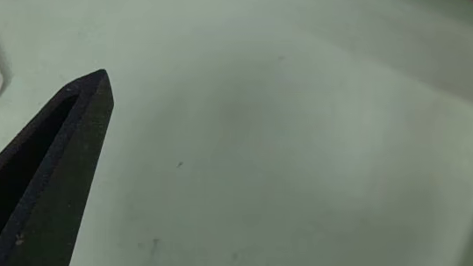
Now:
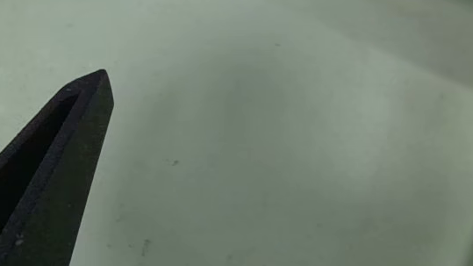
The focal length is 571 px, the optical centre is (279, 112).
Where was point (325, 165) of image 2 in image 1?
[324, 172]
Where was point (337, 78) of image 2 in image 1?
[336, 90]
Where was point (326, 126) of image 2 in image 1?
[326, 135]
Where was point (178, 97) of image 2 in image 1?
[185, 106]
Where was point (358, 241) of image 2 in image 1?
[355, 244]
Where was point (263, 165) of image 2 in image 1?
[266, 171]
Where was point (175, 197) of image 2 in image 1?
[181, 201]
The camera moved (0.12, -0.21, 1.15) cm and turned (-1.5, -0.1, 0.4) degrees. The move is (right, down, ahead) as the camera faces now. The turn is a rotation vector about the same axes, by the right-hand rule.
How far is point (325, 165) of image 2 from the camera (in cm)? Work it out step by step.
Match in image 1: (324, 172)
Lens distortion: small
Without the rotation = (324, 172) rotated by (1.5, 0.1, -0.4) degrees = (325, 157)
Shift in y = 157 − 165 = -8 px, too small to triangulate
Depth ≈ 21.4 cm
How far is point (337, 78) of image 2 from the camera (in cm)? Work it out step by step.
Match in image 1: (336, 90)
Lens distortion: small
Without the rotation = (336, 90) rotated by (1.5, 0.1, -0.4) degrees = (337, 75)
Shift in y = 75 − 78 = -3 px, too small to triangulate
Depth ≈ 22.9 cm
